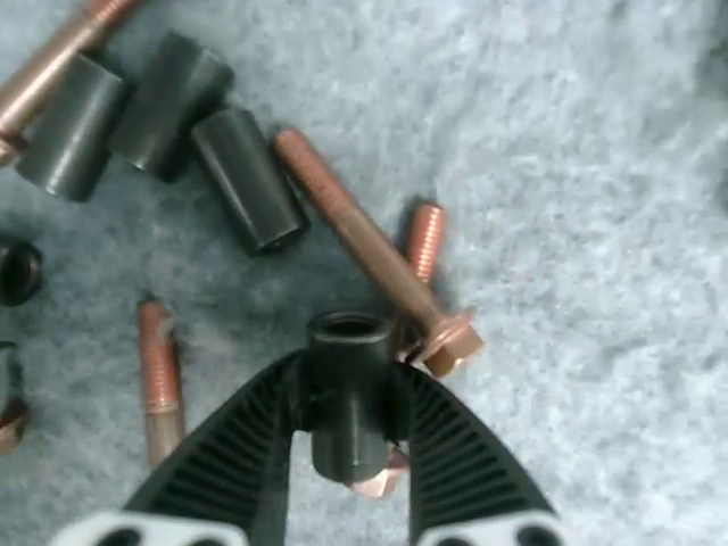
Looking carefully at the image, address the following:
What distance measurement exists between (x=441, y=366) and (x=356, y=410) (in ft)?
0.09

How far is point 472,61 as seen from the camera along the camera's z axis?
0.437 ft

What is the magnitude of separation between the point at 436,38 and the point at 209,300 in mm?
92

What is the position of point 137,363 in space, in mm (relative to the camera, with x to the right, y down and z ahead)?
(-66, 25, 142)

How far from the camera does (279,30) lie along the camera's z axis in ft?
0.45

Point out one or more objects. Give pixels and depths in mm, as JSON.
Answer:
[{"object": "long bolt", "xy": [353, 233], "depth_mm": 128}]

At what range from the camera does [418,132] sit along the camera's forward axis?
13.5 cm

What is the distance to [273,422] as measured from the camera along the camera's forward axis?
0.327 ft

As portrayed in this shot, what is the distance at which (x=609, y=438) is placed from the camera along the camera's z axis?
0.443 ft

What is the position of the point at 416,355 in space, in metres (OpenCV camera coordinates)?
(0.010, 0.020, 0.126)

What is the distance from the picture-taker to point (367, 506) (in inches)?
5.54

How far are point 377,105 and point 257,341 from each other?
0.07 meters

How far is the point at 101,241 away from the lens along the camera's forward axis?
0.14 meters

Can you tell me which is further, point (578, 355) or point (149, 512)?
point (578, 355)

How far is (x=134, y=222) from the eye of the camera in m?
0.14

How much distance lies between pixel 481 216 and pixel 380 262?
0.099 ft

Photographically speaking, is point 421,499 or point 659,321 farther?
point 659,321
